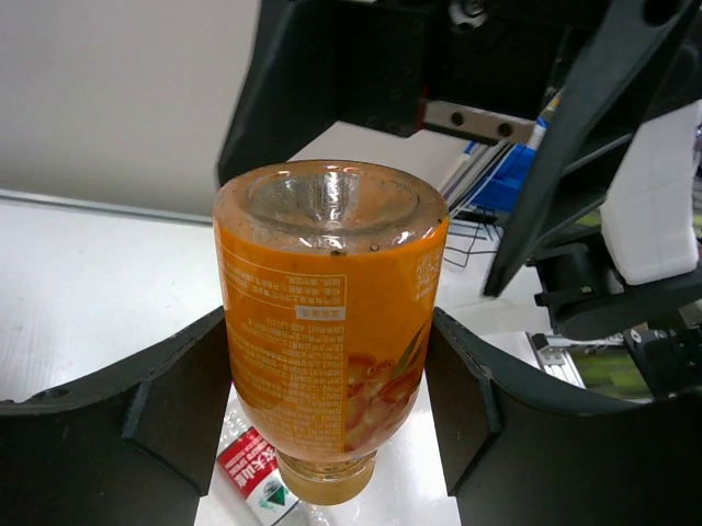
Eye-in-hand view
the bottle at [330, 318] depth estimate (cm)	10.2
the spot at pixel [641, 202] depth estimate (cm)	30.5
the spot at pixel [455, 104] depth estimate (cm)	17.7
